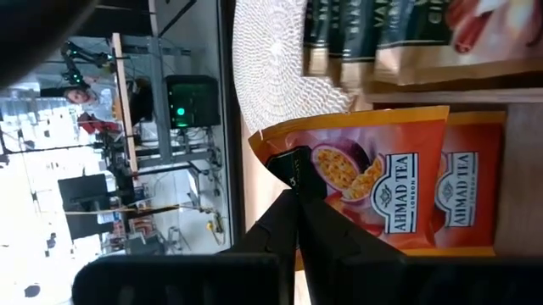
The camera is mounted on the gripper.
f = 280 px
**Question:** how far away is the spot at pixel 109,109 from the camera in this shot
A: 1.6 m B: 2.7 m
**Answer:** B

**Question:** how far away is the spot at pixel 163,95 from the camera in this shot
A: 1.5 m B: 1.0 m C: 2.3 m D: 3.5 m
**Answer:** C

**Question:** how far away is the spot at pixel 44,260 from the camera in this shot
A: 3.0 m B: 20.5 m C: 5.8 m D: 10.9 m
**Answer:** A

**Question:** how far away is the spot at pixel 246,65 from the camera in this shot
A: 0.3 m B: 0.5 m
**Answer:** A

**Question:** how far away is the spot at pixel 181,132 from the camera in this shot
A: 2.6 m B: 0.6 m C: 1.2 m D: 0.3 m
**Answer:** A

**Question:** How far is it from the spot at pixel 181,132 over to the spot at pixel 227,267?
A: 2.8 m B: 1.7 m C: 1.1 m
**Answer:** A

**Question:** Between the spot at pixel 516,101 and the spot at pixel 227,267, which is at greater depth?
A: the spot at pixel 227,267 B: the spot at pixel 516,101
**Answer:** B

